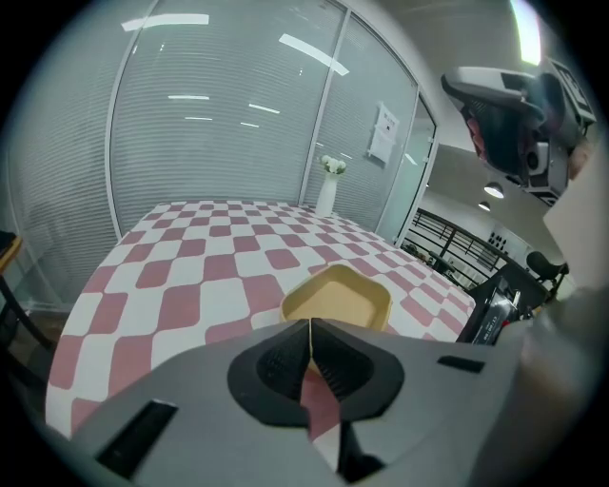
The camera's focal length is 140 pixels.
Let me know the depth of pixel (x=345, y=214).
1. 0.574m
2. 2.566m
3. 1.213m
3.
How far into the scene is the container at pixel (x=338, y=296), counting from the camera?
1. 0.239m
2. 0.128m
1.
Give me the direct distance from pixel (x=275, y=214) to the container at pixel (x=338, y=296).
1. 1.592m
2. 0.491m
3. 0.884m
2.
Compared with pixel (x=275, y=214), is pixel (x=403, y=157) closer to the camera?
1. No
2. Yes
1.
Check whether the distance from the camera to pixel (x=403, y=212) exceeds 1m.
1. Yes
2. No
1.
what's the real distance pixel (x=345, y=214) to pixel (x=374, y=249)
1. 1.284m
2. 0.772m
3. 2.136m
2.
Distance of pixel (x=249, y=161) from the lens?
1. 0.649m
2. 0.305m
1.
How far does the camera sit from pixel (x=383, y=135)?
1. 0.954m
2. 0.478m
1.
